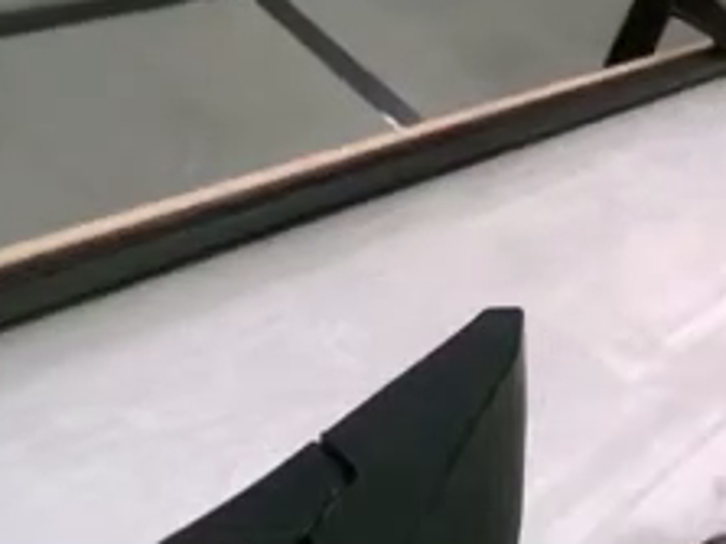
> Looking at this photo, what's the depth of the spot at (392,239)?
The distance between the lens and the spot at (392,239) is 540 millimeters.
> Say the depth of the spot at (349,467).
Along the camera's viewing axis, the spot at (349,467) is 74 millimeters out.
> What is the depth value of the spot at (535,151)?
From the viewpoint of this photo, the spot at (535,151) is 621 millimeters away.
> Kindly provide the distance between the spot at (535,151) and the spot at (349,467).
Measured in 3D, the distance from the spot at (535,151) to the spot at (349,467) is 563 millimeters.
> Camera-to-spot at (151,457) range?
The spot at (151,457) has a depth from the camera of 426 millimeters.
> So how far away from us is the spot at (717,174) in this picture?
The camera depth at the spot at (717,174) is 648 millimeters.
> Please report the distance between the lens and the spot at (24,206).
From where the picture was taken, the spot at (24,206) is about 1734 millimeters away.
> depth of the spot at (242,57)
The spot at (242,57) appears at a camera distance of 2138 millimeters.
